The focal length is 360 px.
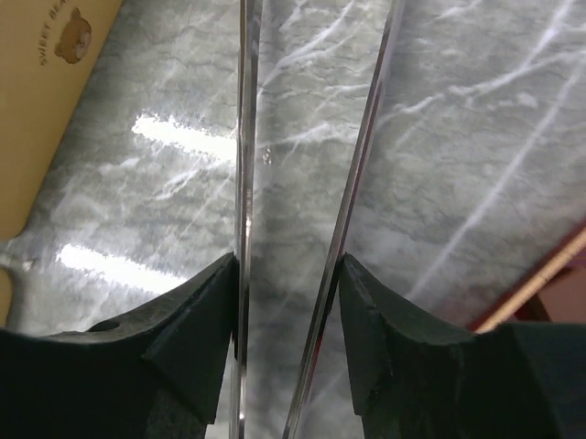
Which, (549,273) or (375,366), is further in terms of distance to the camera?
(549,273)

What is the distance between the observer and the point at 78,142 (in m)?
0.16

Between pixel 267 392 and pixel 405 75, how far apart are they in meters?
0.15

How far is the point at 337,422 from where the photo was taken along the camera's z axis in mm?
160

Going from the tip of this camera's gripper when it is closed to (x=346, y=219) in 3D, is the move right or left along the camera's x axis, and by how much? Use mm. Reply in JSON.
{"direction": "right", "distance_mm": 25}

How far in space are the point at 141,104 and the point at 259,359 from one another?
0.12 metres

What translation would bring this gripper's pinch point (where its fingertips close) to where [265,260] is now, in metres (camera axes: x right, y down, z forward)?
(-0.010, 0.000, 0.008)

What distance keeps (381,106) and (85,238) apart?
0.14 m

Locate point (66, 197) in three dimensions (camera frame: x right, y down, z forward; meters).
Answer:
(-0.103, -0.009, 0.157)

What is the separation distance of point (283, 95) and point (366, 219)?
0.07 m

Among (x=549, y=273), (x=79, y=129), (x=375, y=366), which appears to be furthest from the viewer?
(x=79, y=129)

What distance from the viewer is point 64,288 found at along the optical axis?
0.16 meters

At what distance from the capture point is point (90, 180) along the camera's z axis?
0.16 metres

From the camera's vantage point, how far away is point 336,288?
0.16 m

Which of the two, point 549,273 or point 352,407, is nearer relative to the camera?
point 549,273

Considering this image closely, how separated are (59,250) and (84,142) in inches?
1.94

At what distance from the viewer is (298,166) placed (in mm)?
156

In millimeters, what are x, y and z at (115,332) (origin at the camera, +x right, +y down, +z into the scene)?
(-35, 22, 68)

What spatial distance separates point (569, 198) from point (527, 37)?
0.07 meters

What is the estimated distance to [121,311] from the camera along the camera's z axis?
15.9 centimetres

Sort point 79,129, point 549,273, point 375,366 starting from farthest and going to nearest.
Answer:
point 79,129
point 549,273
point 375,366

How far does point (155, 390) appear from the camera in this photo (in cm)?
6.7

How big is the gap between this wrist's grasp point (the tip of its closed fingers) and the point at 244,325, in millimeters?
35

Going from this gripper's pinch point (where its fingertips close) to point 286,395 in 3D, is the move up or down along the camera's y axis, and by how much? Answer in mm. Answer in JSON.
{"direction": "down", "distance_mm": 61}

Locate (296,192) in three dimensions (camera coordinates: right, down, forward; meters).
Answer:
(-0.002, -0.011, 0.156)

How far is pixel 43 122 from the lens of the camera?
0.14 meters
